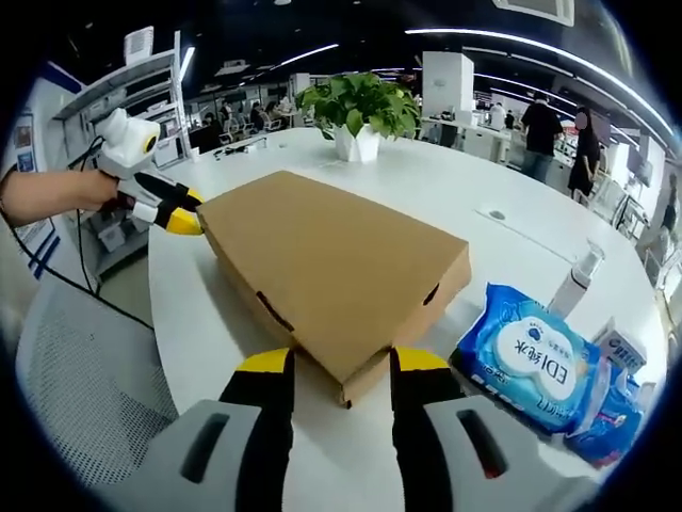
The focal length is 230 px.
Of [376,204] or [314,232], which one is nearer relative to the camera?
[314,232]

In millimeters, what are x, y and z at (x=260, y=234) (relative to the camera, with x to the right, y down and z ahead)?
(-72, -16, 191)

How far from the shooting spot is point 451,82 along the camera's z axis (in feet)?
11.678

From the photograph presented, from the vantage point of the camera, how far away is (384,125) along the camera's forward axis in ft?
1.805

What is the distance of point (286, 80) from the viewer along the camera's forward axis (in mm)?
5075

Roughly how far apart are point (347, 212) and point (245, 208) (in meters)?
0.117

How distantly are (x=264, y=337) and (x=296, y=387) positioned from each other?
0.215 ft

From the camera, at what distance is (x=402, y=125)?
558mm

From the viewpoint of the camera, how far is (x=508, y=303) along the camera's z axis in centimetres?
17.9

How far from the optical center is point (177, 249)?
0.341 m

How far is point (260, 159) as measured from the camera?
2.647 ft

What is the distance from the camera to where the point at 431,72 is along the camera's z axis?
3.708 metres

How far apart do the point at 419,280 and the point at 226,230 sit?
0.179 meters

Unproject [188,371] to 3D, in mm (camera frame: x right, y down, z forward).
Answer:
(-159, 124, 168)

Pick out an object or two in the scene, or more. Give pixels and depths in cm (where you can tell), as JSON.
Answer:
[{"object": "wet wipes pack", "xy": [528, 363]}, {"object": "potted plant", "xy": [360, 111], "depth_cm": 53.2}, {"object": "pump bottle", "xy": [575, 280]}]

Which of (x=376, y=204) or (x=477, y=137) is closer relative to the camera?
(x=376, y=204)

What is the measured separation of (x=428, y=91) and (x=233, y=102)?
5.178 meters

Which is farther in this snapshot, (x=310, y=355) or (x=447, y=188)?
(x=447, y=188)
